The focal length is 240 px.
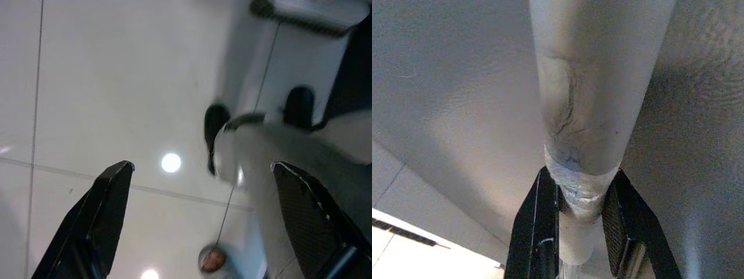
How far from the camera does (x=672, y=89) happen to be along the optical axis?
0.233 ft

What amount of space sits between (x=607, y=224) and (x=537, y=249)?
0.028 meters

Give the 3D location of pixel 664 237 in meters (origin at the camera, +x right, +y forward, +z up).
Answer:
(0.031, 0.068, -0.029)

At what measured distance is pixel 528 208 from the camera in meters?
0.071

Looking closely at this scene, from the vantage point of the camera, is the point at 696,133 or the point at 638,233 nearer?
the point at 638,233

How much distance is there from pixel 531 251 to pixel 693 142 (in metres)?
0.074

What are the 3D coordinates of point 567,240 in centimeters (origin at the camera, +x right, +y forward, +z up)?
(0.4, 10.3, -4.6)

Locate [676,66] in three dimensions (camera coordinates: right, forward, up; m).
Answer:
(0.033, 0.065, 0.019)

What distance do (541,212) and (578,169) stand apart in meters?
0.017

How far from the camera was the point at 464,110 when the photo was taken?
12.5 cm

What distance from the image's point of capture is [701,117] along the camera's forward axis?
0.084 m

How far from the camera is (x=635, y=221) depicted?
69mm

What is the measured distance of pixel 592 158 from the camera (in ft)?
0.203

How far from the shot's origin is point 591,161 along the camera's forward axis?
6.3 centimetres

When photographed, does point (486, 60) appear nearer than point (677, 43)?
No

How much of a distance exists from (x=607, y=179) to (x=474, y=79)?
7.1 centimetres

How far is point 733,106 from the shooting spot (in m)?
0.079

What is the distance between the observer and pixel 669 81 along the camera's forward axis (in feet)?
0.223

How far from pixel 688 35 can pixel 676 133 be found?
0.042 metres

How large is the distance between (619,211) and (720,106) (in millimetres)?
50
